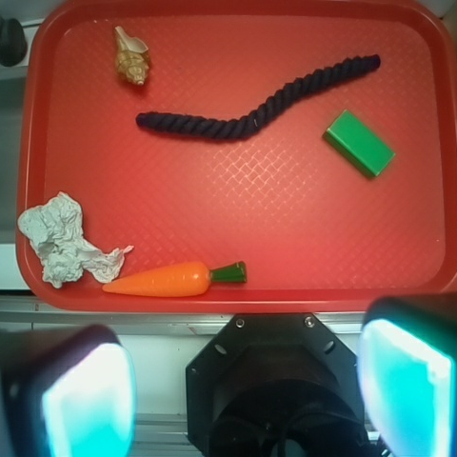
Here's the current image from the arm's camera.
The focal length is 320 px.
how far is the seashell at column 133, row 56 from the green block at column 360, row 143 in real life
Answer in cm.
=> 21.0 cm
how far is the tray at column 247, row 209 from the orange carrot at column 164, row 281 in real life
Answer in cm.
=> 9.5 cm
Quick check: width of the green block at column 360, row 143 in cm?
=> 3.2 cm
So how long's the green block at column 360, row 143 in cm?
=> 6.1 cm
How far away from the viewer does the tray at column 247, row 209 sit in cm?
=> 28.4 cm
